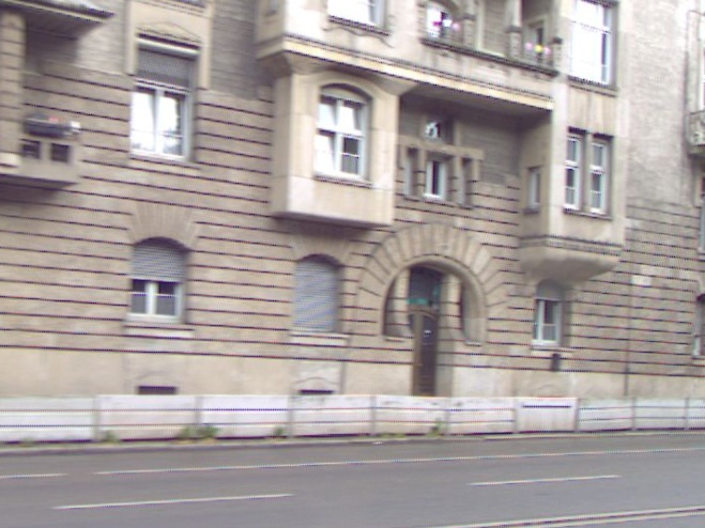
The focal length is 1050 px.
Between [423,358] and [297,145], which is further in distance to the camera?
[423,358]

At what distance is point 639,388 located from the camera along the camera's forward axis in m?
27.9

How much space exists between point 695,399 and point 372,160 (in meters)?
11.0

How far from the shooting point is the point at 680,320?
33683 millimetres

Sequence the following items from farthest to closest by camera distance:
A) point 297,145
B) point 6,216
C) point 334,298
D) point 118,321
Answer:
point 334,298
point 297,145
point 118,321
point 6,216

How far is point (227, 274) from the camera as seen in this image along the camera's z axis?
22910 millimetres

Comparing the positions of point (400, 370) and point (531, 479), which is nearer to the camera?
point (531, 479)

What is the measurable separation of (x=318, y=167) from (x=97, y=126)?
17.1 ft

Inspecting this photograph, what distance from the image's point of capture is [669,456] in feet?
59.2

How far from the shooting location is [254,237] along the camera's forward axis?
2345 centimetres

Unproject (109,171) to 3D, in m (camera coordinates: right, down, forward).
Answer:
(-4.90, -1.84, 21.08)

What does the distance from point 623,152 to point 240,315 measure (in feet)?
46.4

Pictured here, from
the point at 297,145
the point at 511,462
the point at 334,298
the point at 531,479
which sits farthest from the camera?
the point at 334,298

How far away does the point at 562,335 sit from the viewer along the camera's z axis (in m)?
30.3

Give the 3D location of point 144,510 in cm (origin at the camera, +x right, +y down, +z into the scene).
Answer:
(-190, 218, 944)

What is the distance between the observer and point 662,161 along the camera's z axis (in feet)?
110

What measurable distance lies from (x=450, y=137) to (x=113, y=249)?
33.2ft

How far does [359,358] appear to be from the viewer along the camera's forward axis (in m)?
25.3

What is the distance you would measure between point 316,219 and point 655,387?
13.4m

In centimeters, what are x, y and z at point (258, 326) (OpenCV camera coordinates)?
(-208, 133, 2341)

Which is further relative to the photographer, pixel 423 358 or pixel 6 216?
pixel 423 358

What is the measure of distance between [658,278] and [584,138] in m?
5.87

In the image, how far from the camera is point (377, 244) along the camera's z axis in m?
25.8
